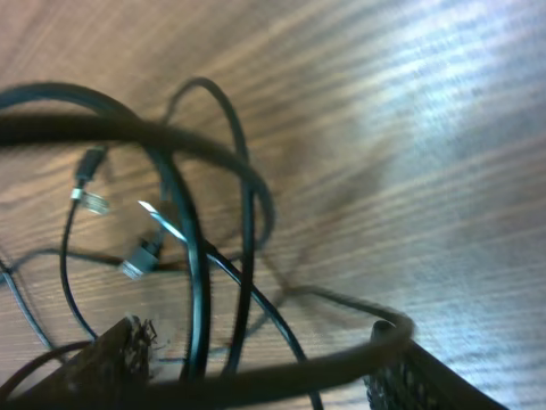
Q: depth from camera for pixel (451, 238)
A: 15.2 cm
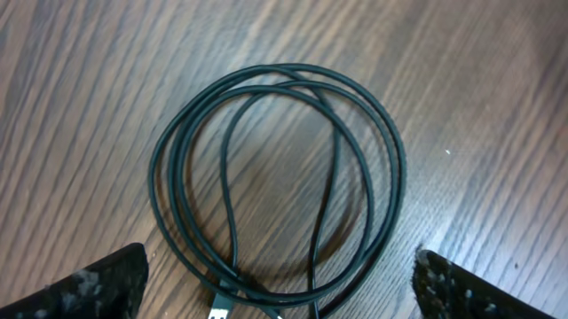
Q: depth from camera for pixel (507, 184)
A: 18.1 cm
